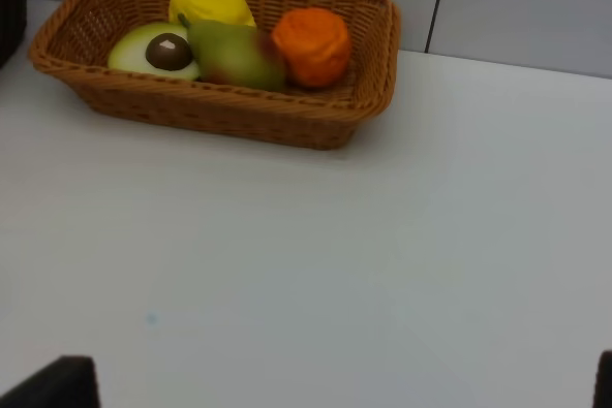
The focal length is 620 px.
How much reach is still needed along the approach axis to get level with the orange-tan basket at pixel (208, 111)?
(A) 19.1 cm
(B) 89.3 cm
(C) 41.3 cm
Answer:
C
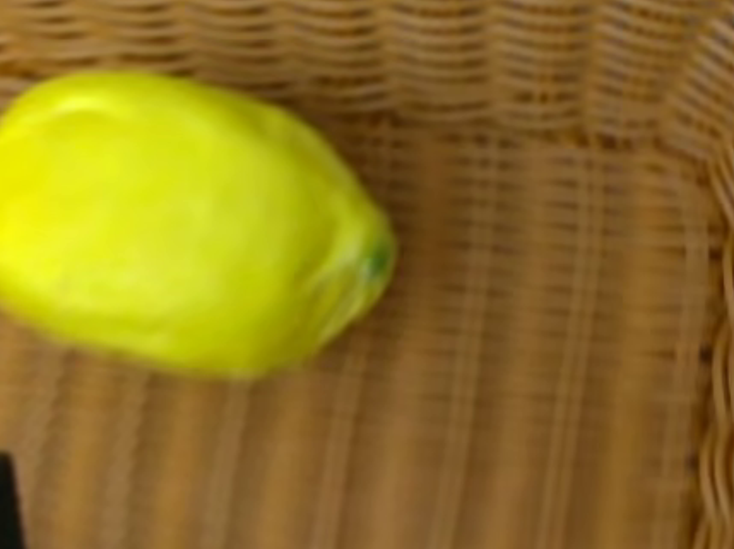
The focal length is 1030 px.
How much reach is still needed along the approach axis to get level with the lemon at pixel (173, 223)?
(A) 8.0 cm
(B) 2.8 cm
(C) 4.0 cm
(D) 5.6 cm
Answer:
A
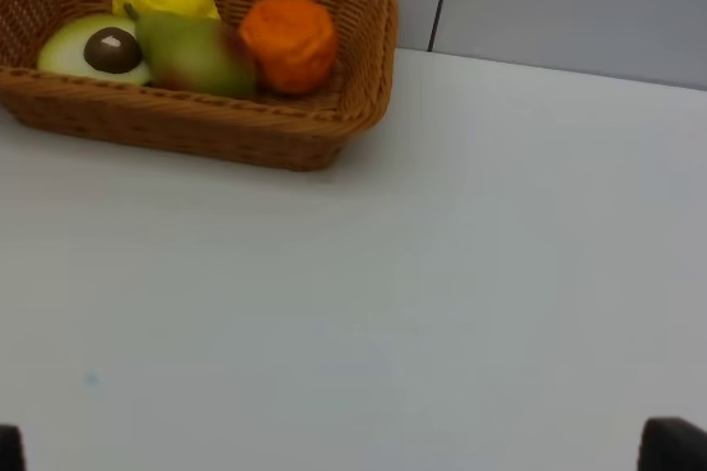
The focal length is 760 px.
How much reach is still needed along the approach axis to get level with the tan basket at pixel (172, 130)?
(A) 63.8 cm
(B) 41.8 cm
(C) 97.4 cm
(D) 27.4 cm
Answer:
B
